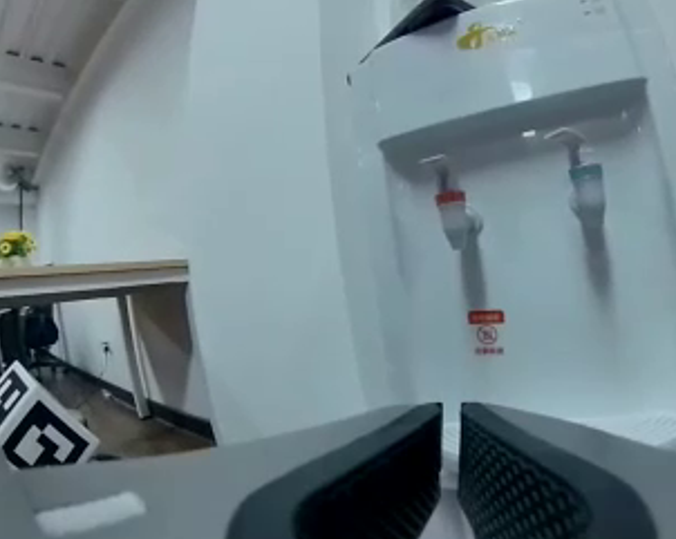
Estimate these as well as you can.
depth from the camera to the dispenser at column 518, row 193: 25.9 cm.
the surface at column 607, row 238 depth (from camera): 21.1 cm.
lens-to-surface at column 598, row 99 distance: 19.2 cm.
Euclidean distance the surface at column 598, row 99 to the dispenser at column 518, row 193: 10.7 cm.
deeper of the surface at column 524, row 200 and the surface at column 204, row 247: The surface at column 204, row 247.
